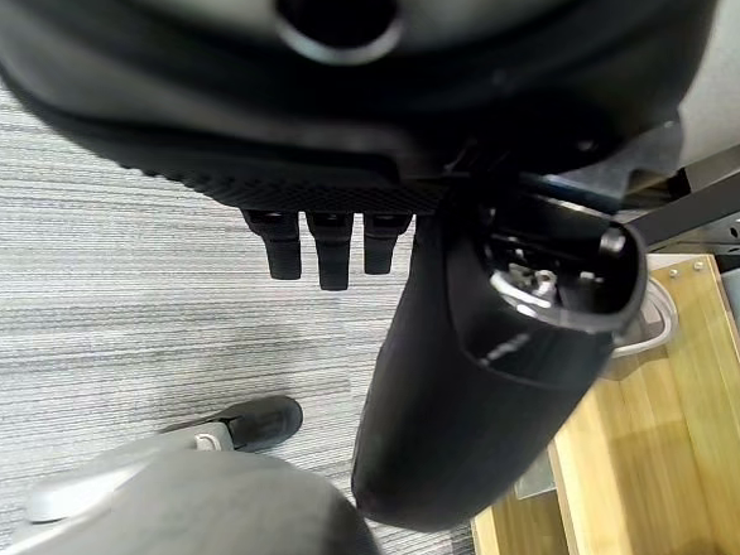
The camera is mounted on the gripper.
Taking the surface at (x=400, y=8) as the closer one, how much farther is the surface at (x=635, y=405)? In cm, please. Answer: 38.0 centimeters
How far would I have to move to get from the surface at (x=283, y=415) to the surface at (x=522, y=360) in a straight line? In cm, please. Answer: 50.4 centimeters
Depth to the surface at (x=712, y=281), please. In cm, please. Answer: 43.9 centimeters
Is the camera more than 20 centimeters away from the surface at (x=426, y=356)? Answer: no
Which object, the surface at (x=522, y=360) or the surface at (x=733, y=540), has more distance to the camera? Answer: the surface at (x=733, y=540)
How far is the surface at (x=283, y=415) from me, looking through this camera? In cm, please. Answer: 51.2 centimeters
